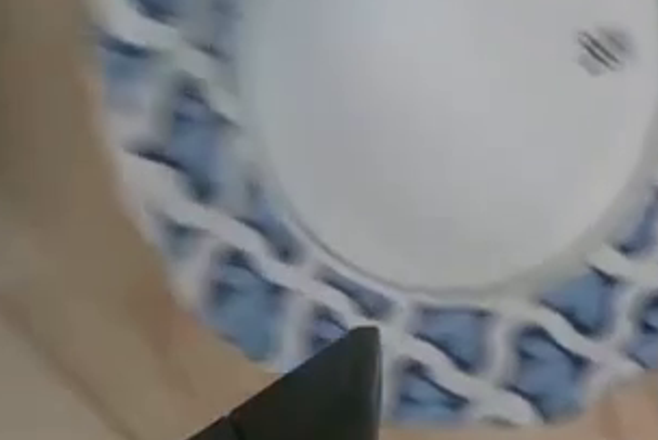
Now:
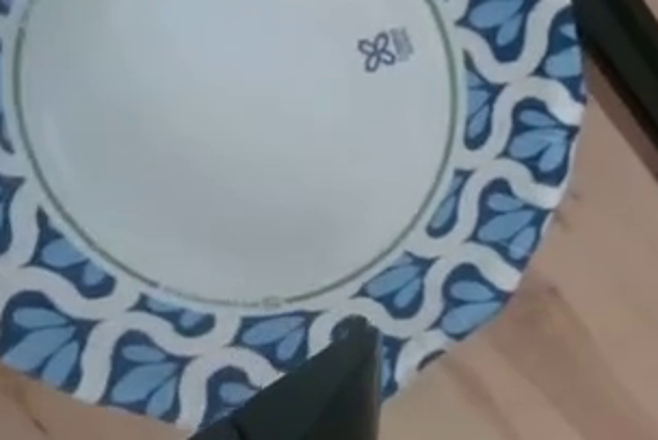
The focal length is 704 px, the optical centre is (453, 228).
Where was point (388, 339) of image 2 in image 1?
[569, 355]
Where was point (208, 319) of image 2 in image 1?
[389, 304]
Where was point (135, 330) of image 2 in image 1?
[323, 305]
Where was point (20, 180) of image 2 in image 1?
[240, 130]
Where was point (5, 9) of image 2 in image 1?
out of view
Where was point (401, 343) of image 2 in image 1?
[585, 362]
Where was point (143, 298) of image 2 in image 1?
[331, 272]
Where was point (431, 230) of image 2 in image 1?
[620, 246]
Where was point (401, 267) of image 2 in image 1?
[584, 280]
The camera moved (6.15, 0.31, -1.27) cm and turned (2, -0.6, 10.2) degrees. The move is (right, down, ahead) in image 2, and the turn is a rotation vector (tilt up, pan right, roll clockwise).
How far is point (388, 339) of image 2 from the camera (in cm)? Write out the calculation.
Match in image 1: (569, 355)
Lens distortion: small
Without the rotation = (569, 355) rotated by (-2, 0.6, -10.2) degrees = (600, 357)
Parallax in x = 600 - 388 = 212 px
Pixels from centre = 600 - 453 = 147 px
Depth = (focal length × move right - pixels from centre × move ahead) / parallax = (704 × 6.15 - 147 × (-1.27)) / 212 = (4329.6 - (-186.69)) / 212 = 4516.29 / 212 = 21.3 cm
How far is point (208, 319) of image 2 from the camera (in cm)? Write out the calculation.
Match in image 1: (389, 304)
Lens distortion: small
Without the rotation = (389, 304) rotated by (-2, 0.6, -10.2) degrees = (413, 338)
Parallax in x = 413 - 208 = 205 px
Pixels from centre = 413 - 453 = -40 px
Depth = (focal length × move right - pixels from centre × move ahead) / parallax = (704 × 6.15 - (-40) × (-1.27)) / 205 = (4329.6 - 50.8) / 205 = 4278.8 / 205 = 20.9 cm
